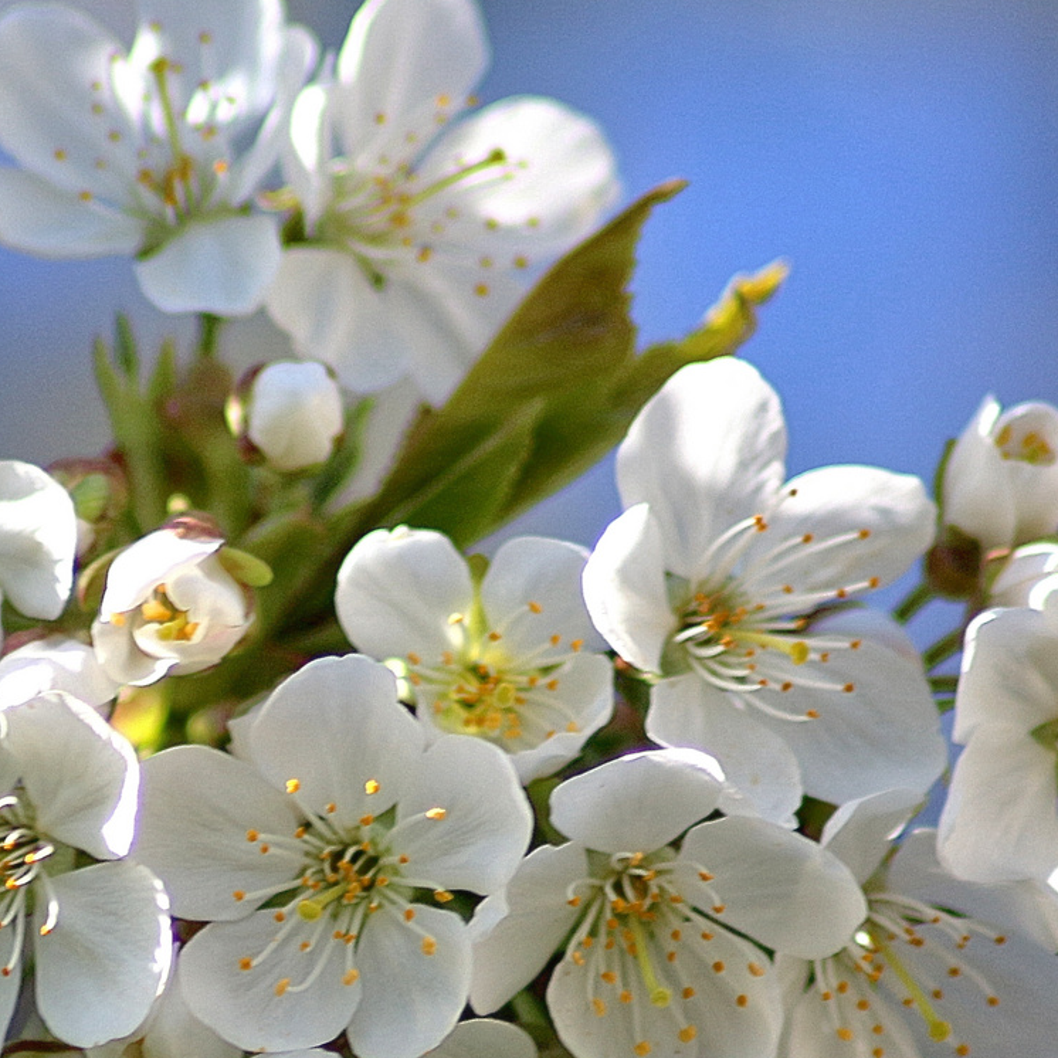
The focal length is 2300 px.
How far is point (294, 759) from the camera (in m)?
0.126
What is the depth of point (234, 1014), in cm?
12.4
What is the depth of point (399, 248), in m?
0.160
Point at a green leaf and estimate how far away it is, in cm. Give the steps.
Pixel: (552, 383)
Edge pixels: (377, 521), (782, 268)
Size in the image = sqrt((782 - 377)^2 + (521 - 268)^2) = 478 px
Actual size: about 3.1 cm
Depth = focal length * actual size / size in the image = 2300 * 3.1 / 478 = 14.9 cm
